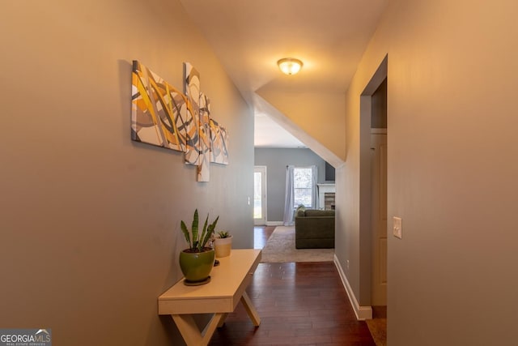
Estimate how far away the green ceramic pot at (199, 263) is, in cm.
172.3
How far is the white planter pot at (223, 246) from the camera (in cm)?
240.0
